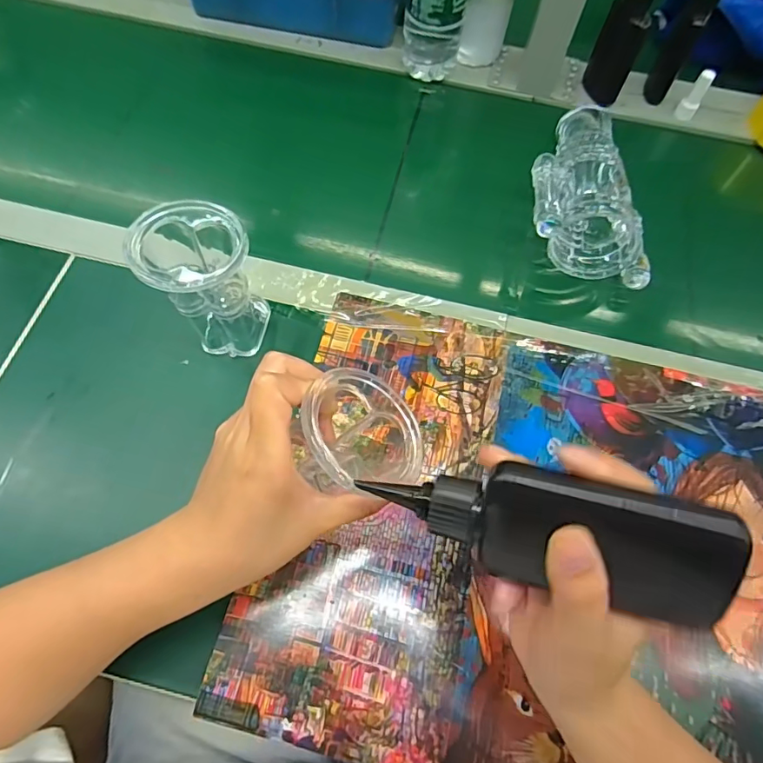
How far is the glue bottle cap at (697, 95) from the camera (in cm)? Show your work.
Edge pixels: (711, 69), (679, 120)
Actual span ≈ 6.7 cm
Apparent span = √((711 - 679)² + (120 - 69)²) = 60 px
Focal length ≈ 500 px
Distance = focal length × actual span / apparent span = 500 × 6.7 / 60 = 55.8 cm
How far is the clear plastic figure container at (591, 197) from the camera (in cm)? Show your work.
Edge pixels: (576, 107), (632, 290)
Actual span ≈ 18.1 cm
Apparent span = √((632 - 576)² + (290 - 107)²) = 191 px
Distance = focal length × actual span / apparent span = 500 × 18.1 / 191 = 47.4 cm
